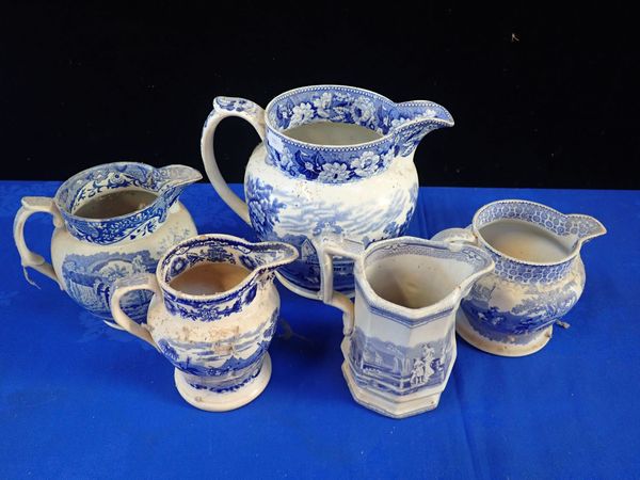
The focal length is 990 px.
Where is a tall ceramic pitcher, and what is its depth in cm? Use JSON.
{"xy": [326, 171], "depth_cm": 99.2}
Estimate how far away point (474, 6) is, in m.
1.31
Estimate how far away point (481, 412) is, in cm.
101.1
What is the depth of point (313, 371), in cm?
105.2
